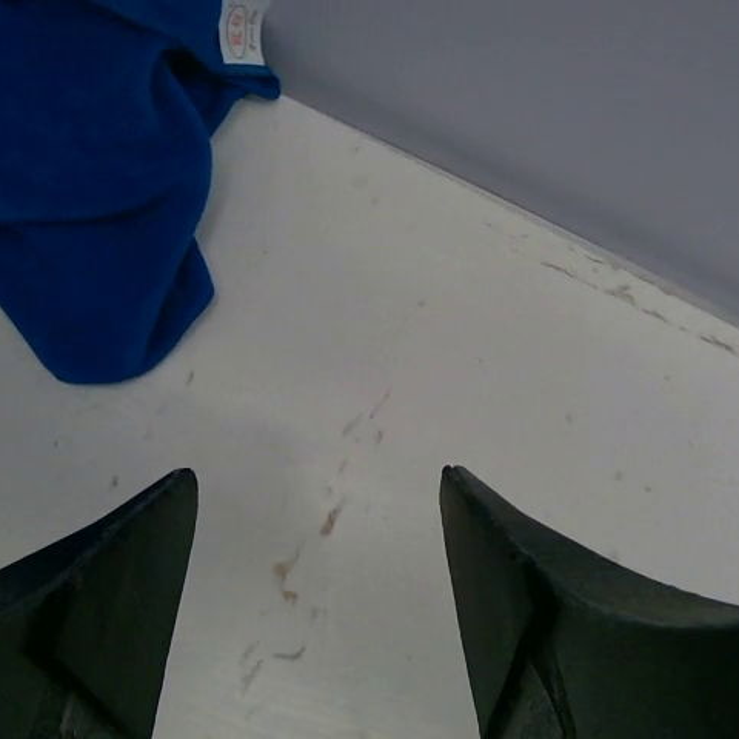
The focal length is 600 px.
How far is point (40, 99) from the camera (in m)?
0.27
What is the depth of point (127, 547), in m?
0.10
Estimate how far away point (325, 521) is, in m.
0.30
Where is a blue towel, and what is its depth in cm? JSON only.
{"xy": [40, 150], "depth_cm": 26.5}
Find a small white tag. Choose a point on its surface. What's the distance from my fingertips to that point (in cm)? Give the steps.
Where the fingertips would meet: at (320, 473), depth: about 14.8 cm
Small white tag: at (242, 39), depth: about 29.4 cm
Forward = object depth - fingertip depth = 29.4 - 14.8 = 14.6 cm
Right of the fingertips: about -4.7 cm
Down from the fingertips: about -19.0 cm
Total distance = sqrt(forward^2 + right^2 + down^2) = sqrt(14.6^2 + (-4.7)^2 + (-19.0)^2) = 24.4 cm
